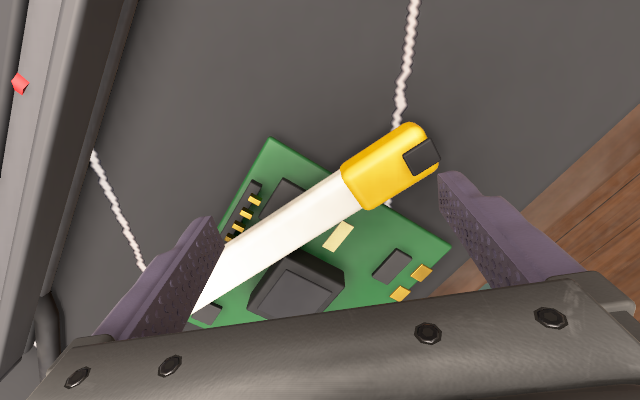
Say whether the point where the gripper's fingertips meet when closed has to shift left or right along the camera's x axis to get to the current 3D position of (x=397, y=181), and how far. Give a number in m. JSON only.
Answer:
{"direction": "right", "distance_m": 0.043}

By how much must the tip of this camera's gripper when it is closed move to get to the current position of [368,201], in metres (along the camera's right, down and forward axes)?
(0.027, -0.005, 0.028)

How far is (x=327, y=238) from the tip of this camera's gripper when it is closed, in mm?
69

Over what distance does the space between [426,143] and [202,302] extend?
174mm

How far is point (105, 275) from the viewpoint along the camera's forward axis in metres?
0.24

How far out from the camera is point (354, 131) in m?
0.19

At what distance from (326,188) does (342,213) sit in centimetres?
1.9

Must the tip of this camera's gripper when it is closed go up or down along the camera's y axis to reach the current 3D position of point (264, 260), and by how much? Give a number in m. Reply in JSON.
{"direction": "down", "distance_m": 0.033}

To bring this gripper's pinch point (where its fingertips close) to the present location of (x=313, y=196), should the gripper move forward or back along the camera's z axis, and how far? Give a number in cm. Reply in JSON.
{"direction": "forward", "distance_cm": 2.9}

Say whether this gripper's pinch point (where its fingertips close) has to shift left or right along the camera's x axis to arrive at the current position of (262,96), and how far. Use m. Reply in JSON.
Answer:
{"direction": "left", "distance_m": 0.035}

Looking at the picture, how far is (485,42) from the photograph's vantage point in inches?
6.46

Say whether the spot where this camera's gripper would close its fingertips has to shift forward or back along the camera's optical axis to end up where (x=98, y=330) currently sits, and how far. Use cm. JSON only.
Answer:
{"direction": "back", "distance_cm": 5.8}

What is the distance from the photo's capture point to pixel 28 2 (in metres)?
0.15

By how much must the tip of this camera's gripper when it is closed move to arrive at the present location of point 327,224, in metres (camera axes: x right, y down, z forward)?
(0.003, 0.009, 0.037)

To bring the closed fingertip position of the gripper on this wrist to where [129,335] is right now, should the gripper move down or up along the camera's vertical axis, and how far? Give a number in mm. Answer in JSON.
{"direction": "down", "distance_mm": 34}

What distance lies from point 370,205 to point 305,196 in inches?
1.54

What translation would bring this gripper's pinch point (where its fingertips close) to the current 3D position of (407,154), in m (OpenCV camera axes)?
(0.046, -0.031, 0.014)

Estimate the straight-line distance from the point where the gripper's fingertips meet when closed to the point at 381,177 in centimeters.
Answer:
4.4

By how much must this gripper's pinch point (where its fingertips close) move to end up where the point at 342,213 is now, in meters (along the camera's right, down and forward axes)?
(0.012, 0.002, 0.035)

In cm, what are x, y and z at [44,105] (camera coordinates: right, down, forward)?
(-12.8, -4.4, 14.3)
